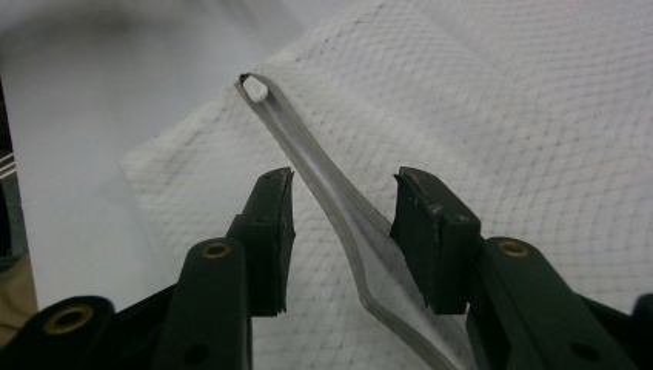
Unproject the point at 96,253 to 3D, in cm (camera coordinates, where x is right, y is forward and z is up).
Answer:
(-11.7, 17.0, -3.5)

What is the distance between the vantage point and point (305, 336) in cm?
13.5

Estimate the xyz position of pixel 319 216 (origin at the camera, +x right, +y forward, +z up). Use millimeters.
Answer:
(-3, 156, -14)

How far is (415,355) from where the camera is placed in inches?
4.92

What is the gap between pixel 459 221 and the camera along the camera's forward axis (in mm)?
75

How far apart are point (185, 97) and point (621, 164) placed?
0.739 feet

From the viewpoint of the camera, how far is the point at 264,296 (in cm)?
7.7

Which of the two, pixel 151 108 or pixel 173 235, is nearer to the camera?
pixel 173 235

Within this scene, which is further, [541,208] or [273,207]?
[541,208]

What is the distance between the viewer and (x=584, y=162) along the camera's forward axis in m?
0.142

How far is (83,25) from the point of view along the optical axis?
25.8cm

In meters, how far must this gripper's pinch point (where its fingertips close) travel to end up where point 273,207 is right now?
0.036

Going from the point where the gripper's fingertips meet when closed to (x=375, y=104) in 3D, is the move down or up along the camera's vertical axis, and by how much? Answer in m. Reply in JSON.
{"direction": "up", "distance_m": 0.051}

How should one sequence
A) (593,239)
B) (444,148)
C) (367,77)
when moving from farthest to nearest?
(367,77)
(444,148)
(593,239)

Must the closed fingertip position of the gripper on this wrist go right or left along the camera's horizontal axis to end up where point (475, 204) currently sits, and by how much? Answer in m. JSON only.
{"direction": "right", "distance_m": 0.056}

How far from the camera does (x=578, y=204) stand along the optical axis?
138mm

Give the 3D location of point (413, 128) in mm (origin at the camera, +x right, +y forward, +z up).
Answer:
(44, 166, 28)

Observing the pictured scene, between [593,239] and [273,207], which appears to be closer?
[273,207]

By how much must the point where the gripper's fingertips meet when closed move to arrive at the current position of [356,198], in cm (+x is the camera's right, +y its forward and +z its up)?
(0.6, 4.5, 0.2)

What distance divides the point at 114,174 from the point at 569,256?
226mm

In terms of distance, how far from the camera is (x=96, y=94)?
0.726 feet

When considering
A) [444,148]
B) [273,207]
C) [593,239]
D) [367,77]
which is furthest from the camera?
[367,77]

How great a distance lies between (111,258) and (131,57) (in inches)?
5.62

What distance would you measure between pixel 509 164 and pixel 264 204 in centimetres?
11.8

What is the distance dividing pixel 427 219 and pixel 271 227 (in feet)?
0.124

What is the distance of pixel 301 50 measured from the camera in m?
0.203

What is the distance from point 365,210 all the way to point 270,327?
2.56 inches
